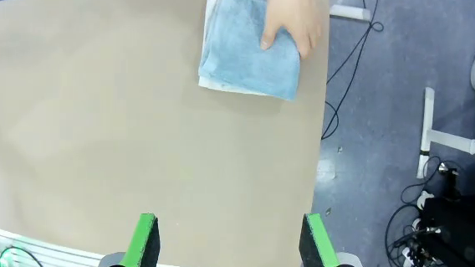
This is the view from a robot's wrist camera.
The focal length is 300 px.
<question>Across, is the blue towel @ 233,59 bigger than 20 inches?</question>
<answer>no</answer>
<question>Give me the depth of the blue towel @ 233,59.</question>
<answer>19.8 inches</answer>
